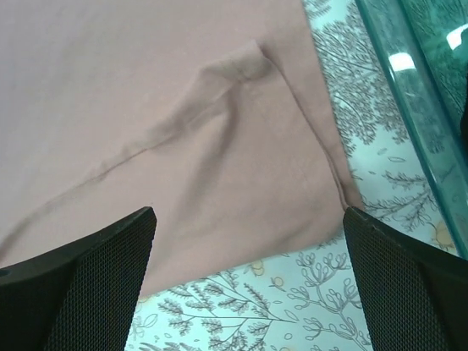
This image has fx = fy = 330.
### what's the side-to-side gap from the fingers to the pink cloth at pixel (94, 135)
I need it in cm. Digits only. Count left as positive.
+13.7

### Measured only along the gripper's pointing direction, how far away from the fingertips is the pink cloth? I need it in cm. Digits only.
12.9

